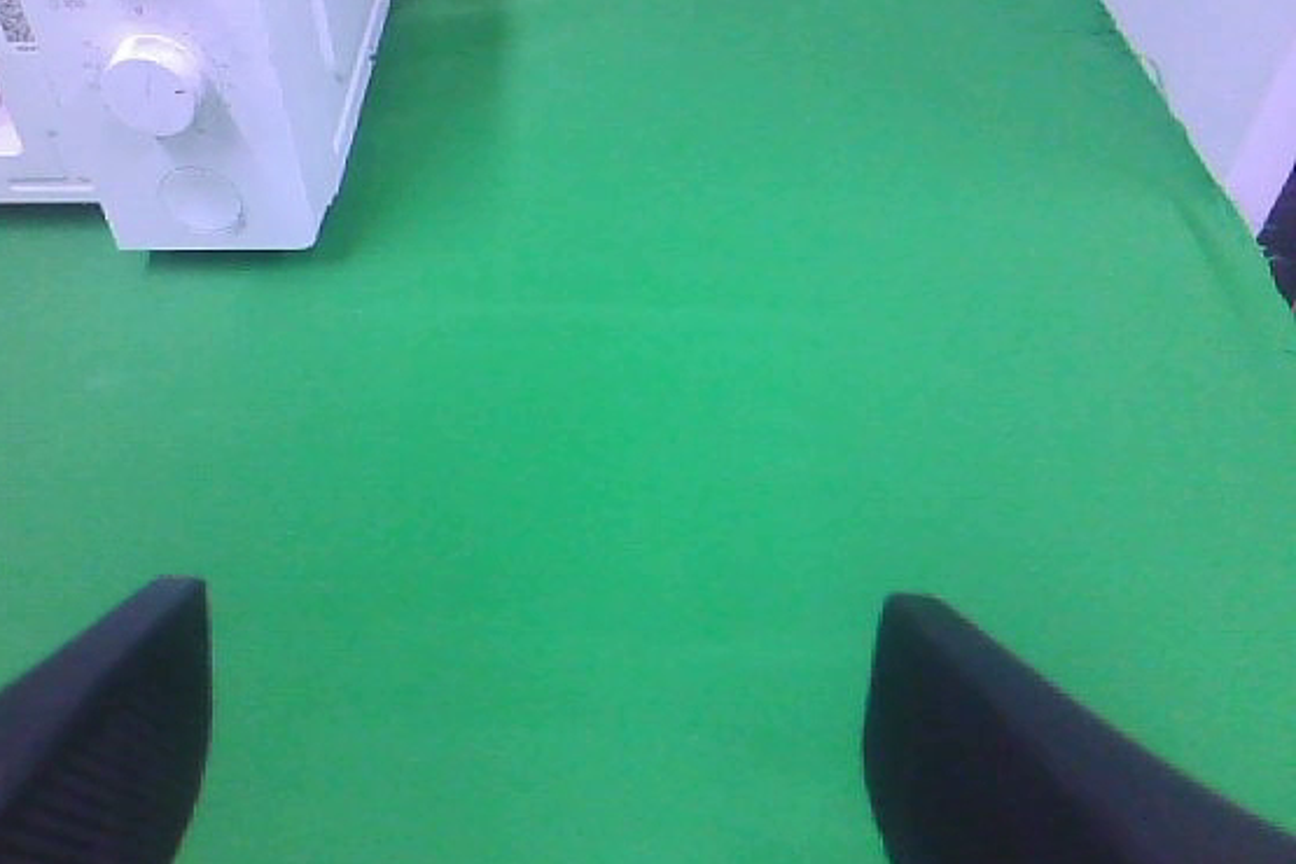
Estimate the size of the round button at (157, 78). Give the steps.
Physical size ~ 3.8 cm
Edge pixels: (133, 126), (175, 43)
Size in the image = sqrt((175 - 133)**2 + (126 - 43)**2) = 93 px
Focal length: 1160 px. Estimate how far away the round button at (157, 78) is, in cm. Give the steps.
Depth = focal length * physical size / size in the image = 1160 * 3.8 / 93 = 47.4 cm
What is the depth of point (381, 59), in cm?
67.2
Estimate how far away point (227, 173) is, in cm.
50.8
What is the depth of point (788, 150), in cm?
59.5
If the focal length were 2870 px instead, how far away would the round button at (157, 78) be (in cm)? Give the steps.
Depth = focal length * physical size / size in the image = 2870 * 3.8 / 93 = 117.3 cm
